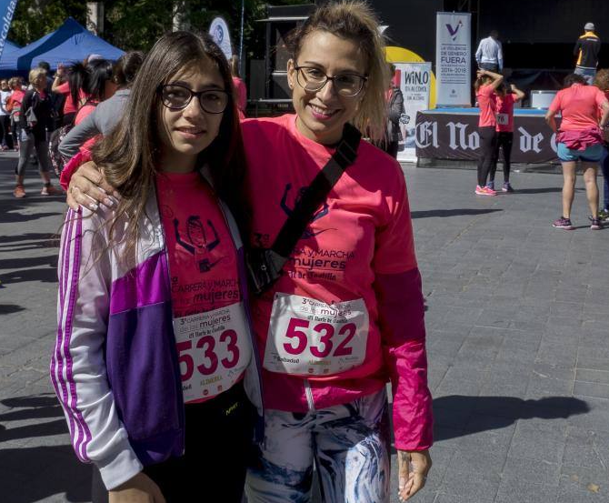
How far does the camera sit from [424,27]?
69.7 ft

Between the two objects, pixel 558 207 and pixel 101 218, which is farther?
pixel 558 207

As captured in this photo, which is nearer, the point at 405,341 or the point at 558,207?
the point at 405,341

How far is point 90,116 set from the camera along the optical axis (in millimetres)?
4881

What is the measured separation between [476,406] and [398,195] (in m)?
2.68

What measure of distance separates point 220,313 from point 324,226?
13.0 inches

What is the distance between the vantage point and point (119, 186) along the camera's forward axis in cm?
178

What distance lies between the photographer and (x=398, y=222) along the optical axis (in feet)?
7.03

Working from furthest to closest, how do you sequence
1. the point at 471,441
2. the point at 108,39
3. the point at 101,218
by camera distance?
the point at 108,39, the point at 471,441, the point at 101,218

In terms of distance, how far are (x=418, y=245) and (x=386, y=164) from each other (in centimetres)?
681

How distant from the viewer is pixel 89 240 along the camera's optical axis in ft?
5.68

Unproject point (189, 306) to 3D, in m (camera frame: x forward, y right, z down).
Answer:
(1.86, -0.24, 0.11)

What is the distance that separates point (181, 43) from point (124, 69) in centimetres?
324

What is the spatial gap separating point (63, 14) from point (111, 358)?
1476 inches

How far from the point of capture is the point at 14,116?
16019mm

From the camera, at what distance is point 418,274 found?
227 centimetres

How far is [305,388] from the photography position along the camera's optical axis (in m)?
2.11

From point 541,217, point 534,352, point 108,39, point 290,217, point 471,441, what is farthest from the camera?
point 108,39

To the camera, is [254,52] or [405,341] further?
[254,52]

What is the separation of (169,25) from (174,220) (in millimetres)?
34374

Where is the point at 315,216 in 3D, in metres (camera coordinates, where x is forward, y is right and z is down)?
(2.07, 0.03, -0.08)

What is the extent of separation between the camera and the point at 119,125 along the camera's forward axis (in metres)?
1.87

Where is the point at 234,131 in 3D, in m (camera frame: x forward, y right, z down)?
(2.05, -0.16, -0.28)
